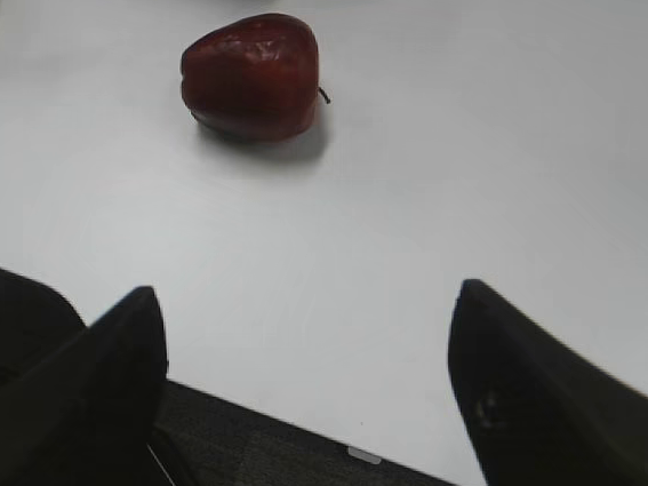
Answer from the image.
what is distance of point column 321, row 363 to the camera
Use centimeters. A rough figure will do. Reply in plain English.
Maybe 29 centimeters.
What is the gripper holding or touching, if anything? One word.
Nothing
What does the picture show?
A dark red apple lies on its side on a white table, with dark gripper fingers in the foreground.
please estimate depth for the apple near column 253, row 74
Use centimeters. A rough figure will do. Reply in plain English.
Maybe 27 centimeters.
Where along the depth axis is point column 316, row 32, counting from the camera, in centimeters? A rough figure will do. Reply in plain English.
Maybe 36 centimeters.
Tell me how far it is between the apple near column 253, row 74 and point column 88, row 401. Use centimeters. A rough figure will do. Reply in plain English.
It's about 22 centimeters.
